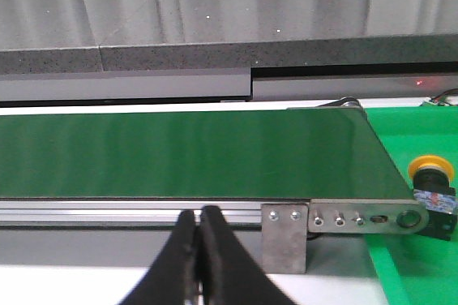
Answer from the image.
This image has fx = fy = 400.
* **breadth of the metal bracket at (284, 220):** 3cm
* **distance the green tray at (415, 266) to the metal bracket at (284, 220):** 12cm
